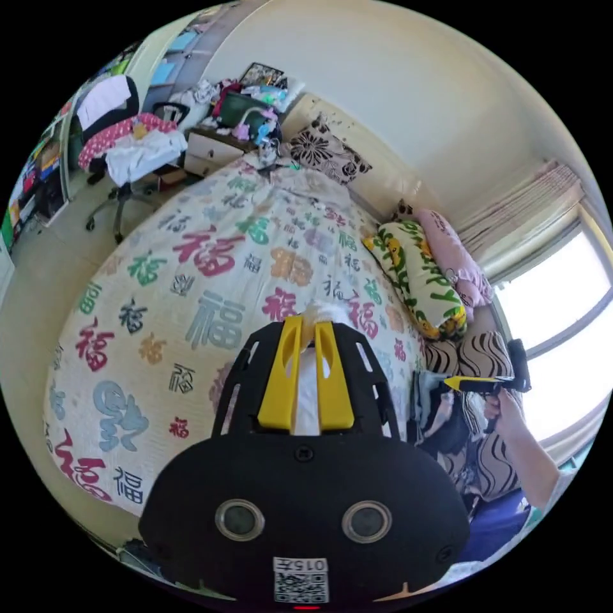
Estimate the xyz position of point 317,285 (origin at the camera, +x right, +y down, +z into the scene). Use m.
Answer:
(0.032, -0.101, 0.687)

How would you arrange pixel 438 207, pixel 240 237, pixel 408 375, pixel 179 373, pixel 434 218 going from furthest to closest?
pixel 438 207
pixel 434 218
pixel 408 375
pixel 240 237
pixel 179 373

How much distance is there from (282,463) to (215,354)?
0.42 m

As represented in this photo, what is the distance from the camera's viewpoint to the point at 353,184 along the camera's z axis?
59.02 inches

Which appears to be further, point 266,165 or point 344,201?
point 344,201

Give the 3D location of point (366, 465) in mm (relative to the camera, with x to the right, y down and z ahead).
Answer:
(18, 47, 41)

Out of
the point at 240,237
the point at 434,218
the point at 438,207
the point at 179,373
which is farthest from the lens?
the point at 438,207

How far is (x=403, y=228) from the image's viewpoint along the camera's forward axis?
1263 millimetres

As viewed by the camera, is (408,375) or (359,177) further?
(359,177)

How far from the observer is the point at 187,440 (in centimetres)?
27.5

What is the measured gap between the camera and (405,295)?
3.741 ft

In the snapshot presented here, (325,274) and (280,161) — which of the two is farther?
(280,161)

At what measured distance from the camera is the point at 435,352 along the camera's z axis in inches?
41.05

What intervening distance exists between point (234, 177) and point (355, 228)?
0.89 meters

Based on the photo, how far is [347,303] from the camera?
74.8 cm

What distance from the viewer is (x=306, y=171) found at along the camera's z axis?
110.6cm

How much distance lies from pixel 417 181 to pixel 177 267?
7.355ft

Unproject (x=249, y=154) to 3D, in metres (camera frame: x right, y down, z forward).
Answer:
(-0.396, -1.063, 0.894)

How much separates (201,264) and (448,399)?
46.63 inches

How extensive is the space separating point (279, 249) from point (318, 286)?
0.683 feet

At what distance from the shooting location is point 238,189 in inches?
28.12

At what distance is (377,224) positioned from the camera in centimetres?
162.1

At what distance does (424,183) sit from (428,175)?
11.5cm
